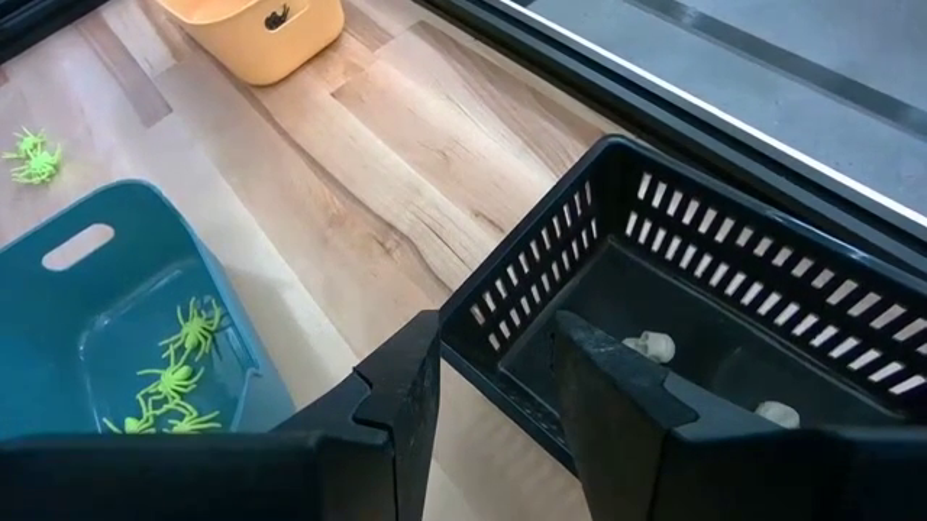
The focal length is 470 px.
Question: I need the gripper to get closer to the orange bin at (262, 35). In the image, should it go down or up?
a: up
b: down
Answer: a: up

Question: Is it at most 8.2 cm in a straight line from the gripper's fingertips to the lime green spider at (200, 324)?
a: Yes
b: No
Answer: b: No

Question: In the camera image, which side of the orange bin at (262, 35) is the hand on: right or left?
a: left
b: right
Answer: b: right

